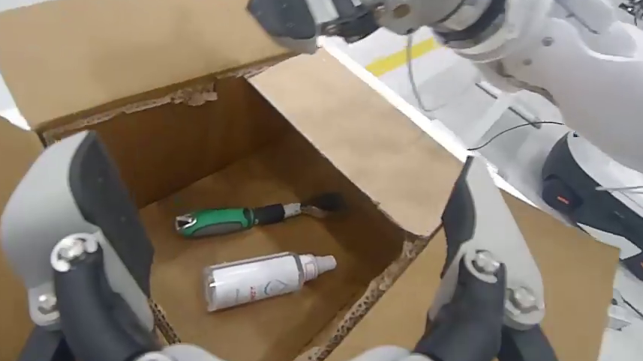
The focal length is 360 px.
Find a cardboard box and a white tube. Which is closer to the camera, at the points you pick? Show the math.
Cardboard box: pixel (205, 114), depth ≈ 37.1 cm
White tube: pixel (232, 284), depth ≈ 32.8 cm
Compare the depths: 32.8 < 37.1
Closer to the camera: white tube
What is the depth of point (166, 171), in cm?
39.1
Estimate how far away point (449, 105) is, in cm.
198.8
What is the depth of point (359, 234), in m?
0.44
